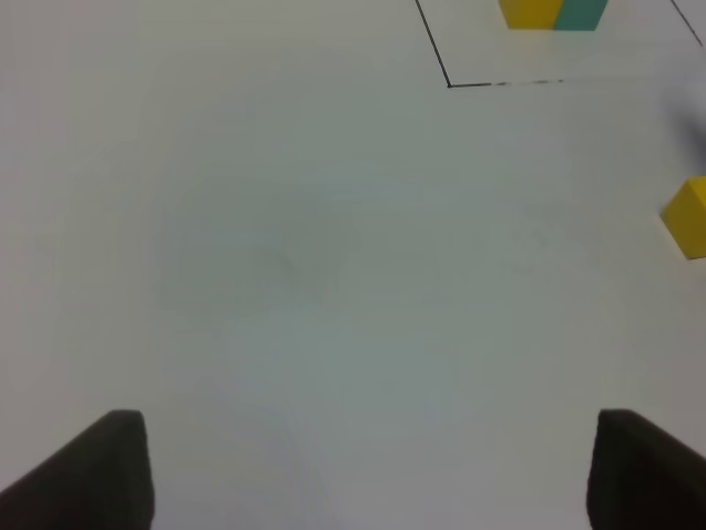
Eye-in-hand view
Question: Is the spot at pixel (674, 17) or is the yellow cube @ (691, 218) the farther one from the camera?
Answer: the spot at pixel (674, 17)

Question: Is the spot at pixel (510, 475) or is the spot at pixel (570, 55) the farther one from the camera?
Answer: the spot at pixel (570, 55)

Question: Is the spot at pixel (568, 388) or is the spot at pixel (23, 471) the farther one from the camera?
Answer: the spot at pixel (568, 388)

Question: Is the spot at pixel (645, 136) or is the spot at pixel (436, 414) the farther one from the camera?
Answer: the spot at pixel (645, 136)

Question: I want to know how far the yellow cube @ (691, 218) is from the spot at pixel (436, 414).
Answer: 21.2 cm

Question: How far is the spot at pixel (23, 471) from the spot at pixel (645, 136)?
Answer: 45.5 cm

